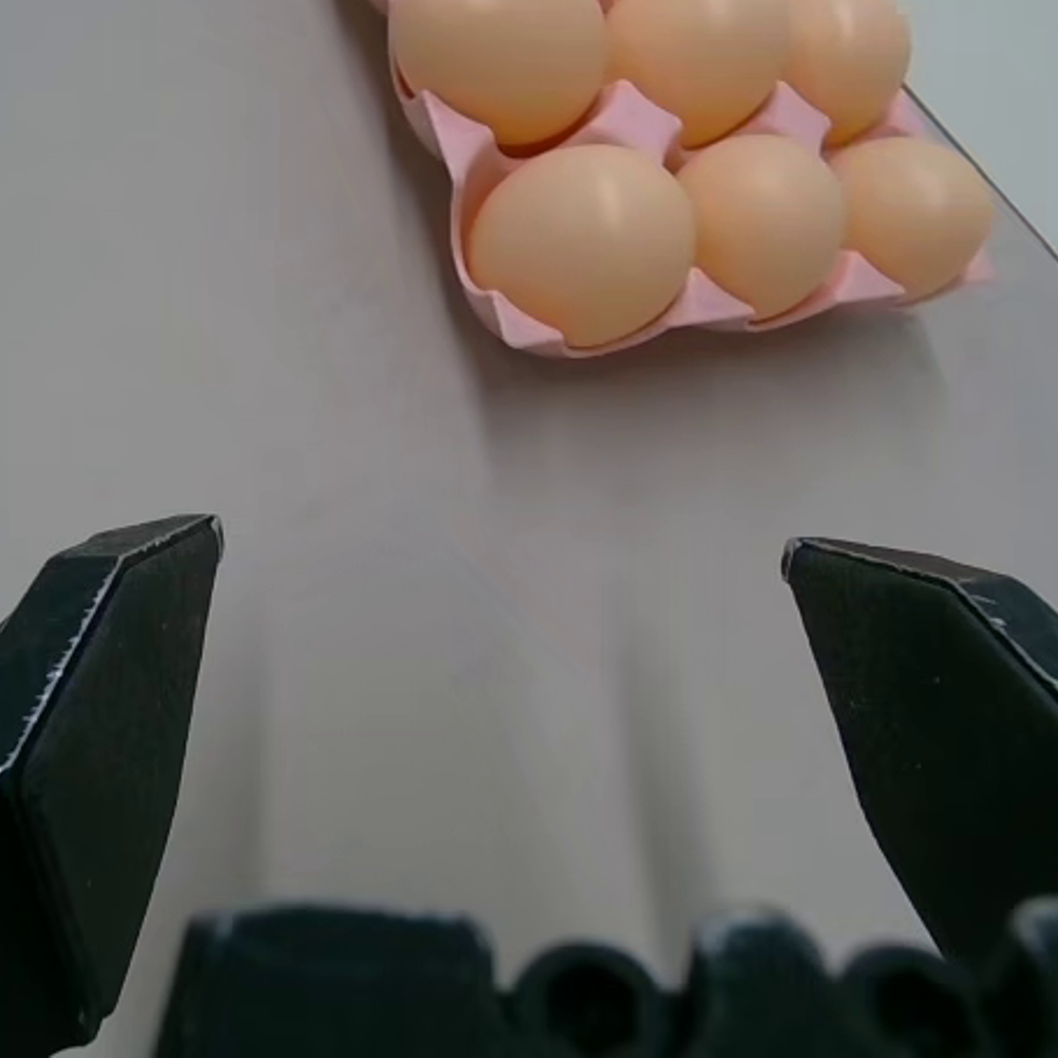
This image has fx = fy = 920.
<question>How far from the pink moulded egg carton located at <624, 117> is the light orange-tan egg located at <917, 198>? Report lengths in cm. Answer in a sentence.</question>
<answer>The light orange-tan egg located at <917, 198> and the pink moulded egg carton located at <624, 117> sit about 7.0 cm from each other.</answer>
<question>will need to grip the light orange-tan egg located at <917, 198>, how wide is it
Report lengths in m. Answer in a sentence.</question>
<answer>The estimated width of the light orange-tan egg located at <917, 198> is 0.038 m.</answer>
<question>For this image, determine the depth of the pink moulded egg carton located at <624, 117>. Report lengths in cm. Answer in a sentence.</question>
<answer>The estimated depth of the pink moulded egg carton located at <624, 117> from the camera is 19.4 cm.</answer>
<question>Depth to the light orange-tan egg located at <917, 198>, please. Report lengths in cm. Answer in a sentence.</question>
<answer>The depth of the light orange-tan egg located at <917, 198> is 20.5 cm.</answer>
